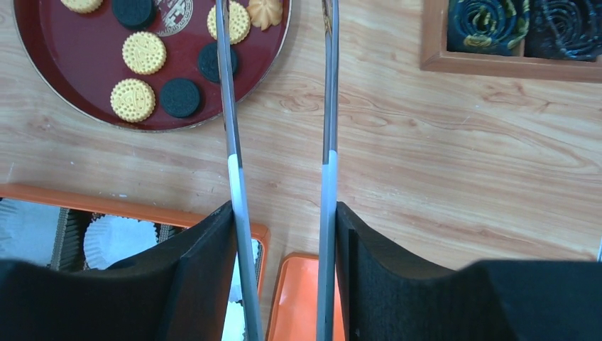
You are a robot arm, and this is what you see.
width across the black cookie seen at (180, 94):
0.045 metres
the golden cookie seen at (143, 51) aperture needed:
0.050 metres
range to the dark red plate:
0.350 metres
